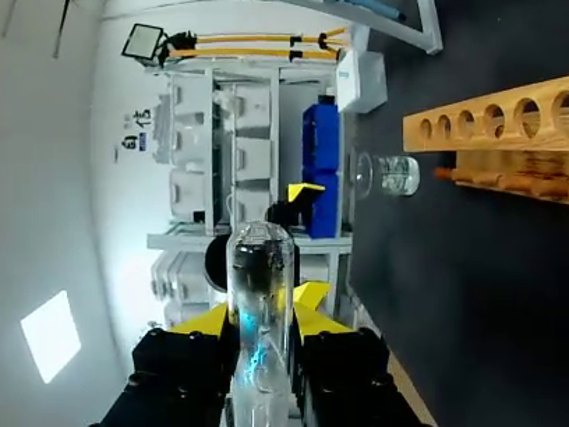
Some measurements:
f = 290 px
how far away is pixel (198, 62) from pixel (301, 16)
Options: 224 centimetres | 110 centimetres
110 centimetres

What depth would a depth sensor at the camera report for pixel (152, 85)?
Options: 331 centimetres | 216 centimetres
216 centimetres

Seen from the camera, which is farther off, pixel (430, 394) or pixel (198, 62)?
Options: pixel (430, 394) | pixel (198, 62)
pixel (198, 62)

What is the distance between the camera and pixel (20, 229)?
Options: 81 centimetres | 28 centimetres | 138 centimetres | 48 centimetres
138 centimetres

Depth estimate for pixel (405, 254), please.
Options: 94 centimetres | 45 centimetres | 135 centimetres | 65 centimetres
45 centimetres

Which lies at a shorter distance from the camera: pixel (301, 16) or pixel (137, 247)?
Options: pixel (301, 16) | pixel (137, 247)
pixel (301, 16)

